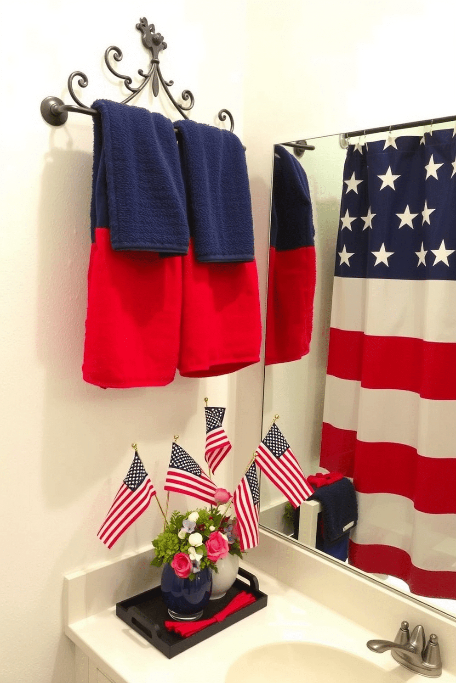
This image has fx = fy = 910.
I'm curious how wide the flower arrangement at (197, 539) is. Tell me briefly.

About 0.6 ft, judging by the image.

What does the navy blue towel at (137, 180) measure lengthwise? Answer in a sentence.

It's about 0.8 ft long.

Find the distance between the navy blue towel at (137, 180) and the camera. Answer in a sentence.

I'd estimate 5.0 ft.

